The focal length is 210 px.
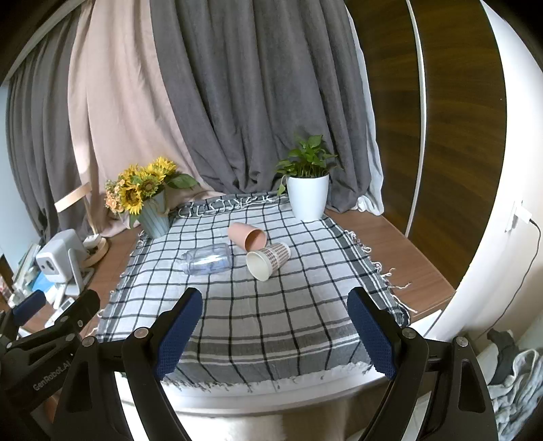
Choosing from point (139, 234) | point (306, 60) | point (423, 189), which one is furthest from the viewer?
point (139, 234)

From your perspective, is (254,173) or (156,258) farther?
(254,173)

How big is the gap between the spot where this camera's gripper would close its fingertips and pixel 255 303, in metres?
0.318

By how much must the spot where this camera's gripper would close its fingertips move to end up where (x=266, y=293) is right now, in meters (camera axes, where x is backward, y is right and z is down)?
(-0.315, -0.019, 0.097)

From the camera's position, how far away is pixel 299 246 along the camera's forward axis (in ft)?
1.895

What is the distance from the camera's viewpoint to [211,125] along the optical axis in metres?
0.647

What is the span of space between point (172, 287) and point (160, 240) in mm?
276

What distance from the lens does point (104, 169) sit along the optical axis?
60.1cm

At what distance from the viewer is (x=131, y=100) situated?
0.514 m

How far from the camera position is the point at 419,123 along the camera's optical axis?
1.313 ft

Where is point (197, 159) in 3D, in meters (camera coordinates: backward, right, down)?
(-0.759, -0.307, -0.294)

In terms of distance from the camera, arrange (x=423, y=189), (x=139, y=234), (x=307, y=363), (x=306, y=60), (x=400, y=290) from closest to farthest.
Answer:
1. (x=307, y=363)
2. (x=400, y=290)
3. (x=423, y=189)
4. (x=306, y=60)
5. (x=139, y=234)

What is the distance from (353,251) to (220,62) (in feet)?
2.431

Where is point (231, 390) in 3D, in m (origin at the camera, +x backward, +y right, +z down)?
(-0.415, -0.109, 0.405)

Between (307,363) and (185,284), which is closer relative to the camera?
(307,363)

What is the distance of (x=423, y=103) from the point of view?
35.4 cm

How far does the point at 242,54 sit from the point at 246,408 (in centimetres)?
111.8

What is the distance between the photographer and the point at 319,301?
41.0cm

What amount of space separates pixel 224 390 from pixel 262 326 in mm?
252

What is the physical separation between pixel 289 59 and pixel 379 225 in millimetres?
633

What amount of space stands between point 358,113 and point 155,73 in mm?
749

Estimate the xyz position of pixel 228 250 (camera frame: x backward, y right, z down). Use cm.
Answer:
(-55.7, -12.6, 4.9)

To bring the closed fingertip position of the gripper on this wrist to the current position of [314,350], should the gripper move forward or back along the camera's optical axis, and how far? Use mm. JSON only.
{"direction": "forward", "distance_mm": 196}

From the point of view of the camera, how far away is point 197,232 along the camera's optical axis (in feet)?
2.280

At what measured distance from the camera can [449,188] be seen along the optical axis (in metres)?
0.359

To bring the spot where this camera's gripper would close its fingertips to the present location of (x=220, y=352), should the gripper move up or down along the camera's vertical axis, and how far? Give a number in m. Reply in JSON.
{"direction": "down", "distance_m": 0.181}
